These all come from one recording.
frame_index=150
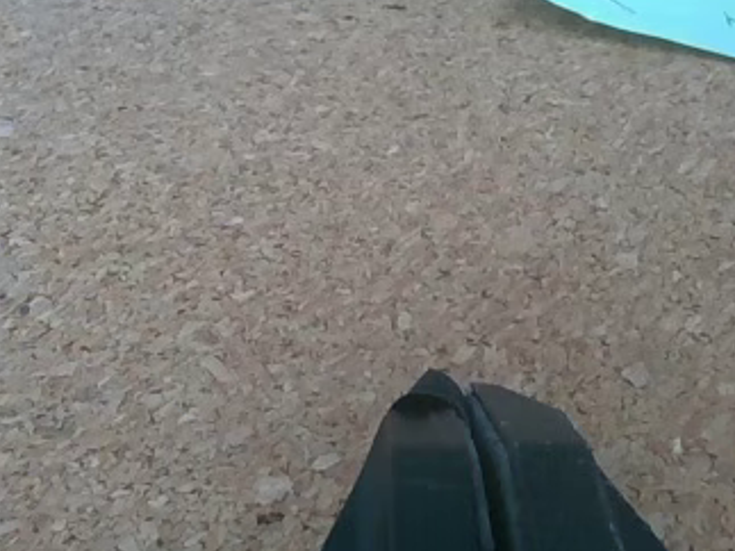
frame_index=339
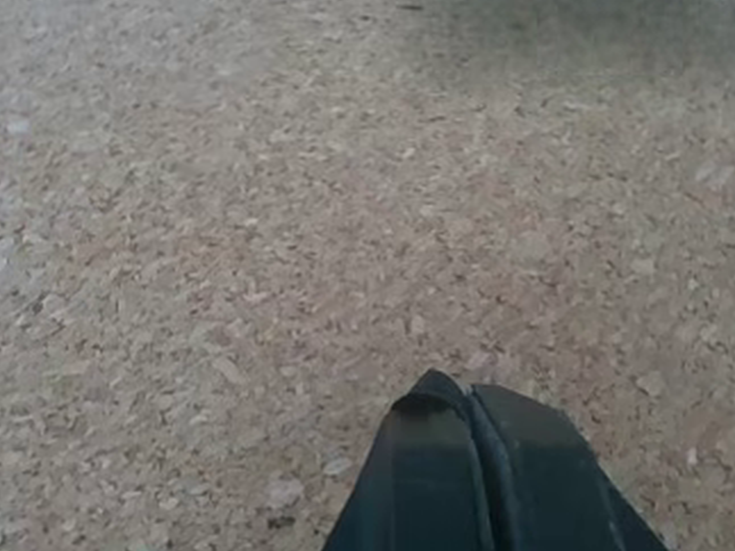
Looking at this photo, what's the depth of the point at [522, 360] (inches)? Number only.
4.6
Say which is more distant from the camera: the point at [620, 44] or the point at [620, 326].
point at [620, 44]
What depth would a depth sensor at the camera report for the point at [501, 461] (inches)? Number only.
3.2
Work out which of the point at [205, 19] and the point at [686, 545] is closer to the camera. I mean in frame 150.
point at [686, 545]
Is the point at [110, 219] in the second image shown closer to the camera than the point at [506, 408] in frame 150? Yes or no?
No.
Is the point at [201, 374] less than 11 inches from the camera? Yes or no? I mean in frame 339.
Yes.
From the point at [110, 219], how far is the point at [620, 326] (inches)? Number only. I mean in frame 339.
3.0
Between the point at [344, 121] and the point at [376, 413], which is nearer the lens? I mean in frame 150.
point at [376, 413]
